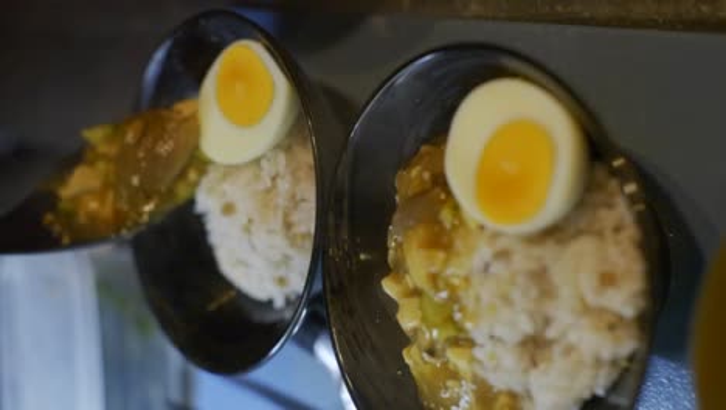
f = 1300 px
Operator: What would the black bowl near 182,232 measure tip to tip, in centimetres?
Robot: 16.8 centimetres
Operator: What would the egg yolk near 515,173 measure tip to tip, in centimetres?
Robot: 3.8 centimetres
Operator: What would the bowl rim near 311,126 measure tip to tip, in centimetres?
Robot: 14.5 centimetres
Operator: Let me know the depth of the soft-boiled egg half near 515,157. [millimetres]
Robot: 471 millimetres
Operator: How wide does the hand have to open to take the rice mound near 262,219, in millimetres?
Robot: 66 millimetres
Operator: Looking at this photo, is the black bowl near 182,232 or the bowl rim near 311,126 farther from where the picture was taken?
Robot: the black bowl
